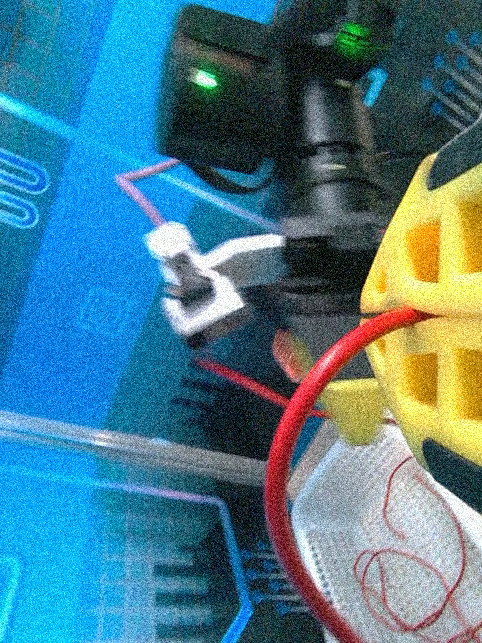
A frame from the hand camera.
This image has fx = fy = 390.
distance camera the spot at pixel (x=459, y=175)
5.5 centimetres
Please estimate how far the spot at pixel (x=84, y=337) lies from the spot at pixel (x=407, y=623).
63.2 centimetres
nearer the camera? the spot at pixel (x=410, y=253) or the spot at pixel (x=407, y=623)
The spot at pixel (x=410, y=253)
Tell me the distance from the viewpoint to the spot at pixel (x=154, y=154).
57.8 centimetres
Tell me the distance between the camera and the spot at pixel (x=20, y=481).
62.4 centimetres
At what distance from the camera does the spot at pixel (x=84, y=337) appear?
66.7 centimetres
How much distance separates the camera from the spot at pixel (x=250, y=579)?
64.7 centimetres
